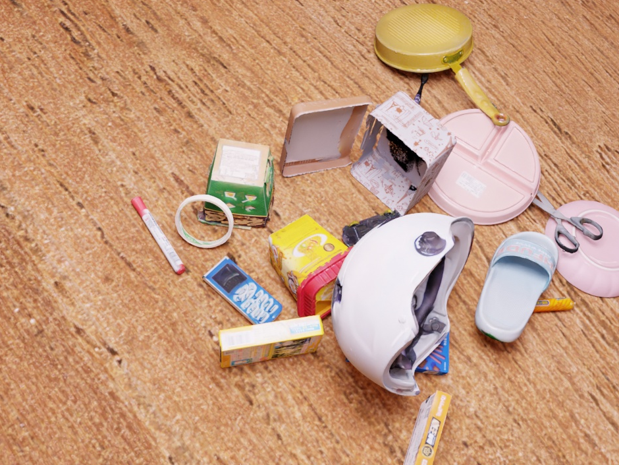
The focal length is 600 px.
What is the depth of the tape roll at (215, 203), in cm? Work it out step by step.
Edge pixels: (174, 221), (233, 221)
Real size ≈ 9.0 cm
Size in the image = 233 - 174 = 59 px
Distance from the camera = focal length · real size / size in the image = 600 · 9.0 / 59 = 91.5 cm
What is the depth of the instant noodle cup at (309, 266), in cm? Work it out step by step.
Edge pixels: (305, 214), (305, 316)
Real size ≈ 15.3 cm
Size in the image = 316 - 214 = 102 px
Distance from the camera = focal length · real size / size in the image = 600 · 15.3 / 102 = 90.0 cm
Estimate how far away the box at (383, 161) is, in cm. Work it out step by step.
Edge pixels: (430, 114), (367, 190)
Real size ≈ 16.0 cm
Size in the image = √((430 - 367)² + (190 - 114)²) = 99 px
Distance from the camera = focal length · real size / size in the image = 600 · 16.0 / 99 = 97.0 cm
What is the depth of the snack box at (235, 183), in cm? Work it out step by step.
Edge pixels: (236, 141), (237, 227)
Real size ≈ 13.6 cm
Size in the image = √((237 - 236)² + (227 - 141)²) = 86 px
Distance from the camera = focal length · real size / size in the image = 600 · 13.6 / 86 = 94.9 cm
